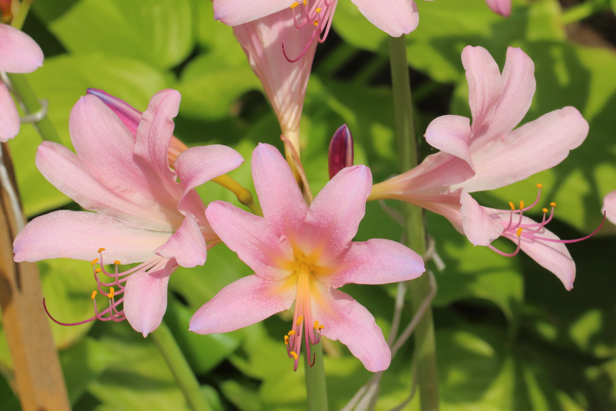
Prompt: Who is nearer to the camera, the unopened flower bud at [340, 150] or the green flower stem at [414, 223]?
Response: The unopened flower bud.

Prompt: Who is nearer to the camera, the point at [23, 327] or the point at [539, 146]?
Response: The point at [539, 146].

Prompt: Who is nearer to the camera, the point at [60, 272] or the point at [146, 231]?
Response: The point at [146, 231].

Prompt: The green flower stem at [414, 223] from the unopened flower bud at [340, 150], distance? Roughly is fine.
Response: 0.08 m.

Prompt: Distance of the pale pink petal at [84, 238] from the lens? Roughly is fine.
Response: 0.28 m.

Prompt: Estimate the real-world distance between the point at [539, 146] and the pale pink petal at [84, 238]. Roughly is fine.
Response: 0.16 m.

Prompt: If you stretched a string from the point at [146, 231] straight to the point at [23, 327], how long would it be? Roughly is fine.
Response: 0.08 m.

